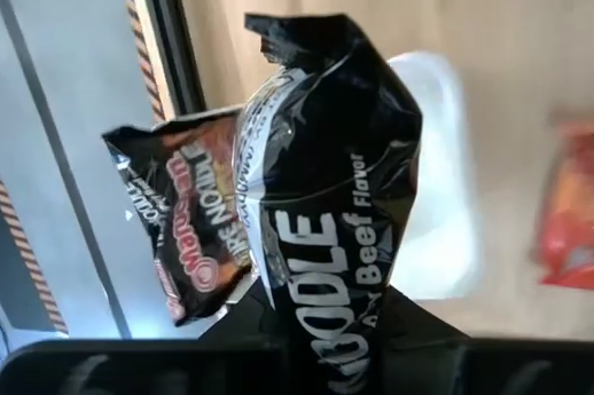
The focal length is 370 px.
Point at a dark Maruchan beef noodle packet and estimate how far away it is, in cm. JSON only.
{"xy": [171, 158], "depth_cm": 22.3}
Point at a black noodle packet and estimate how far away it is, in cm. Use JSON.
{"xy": [329, 125], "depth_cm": 6.1}
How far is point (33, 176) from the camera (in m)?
1.76
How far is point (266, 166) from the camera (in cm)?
6.3
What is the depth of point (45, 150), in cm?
167.9
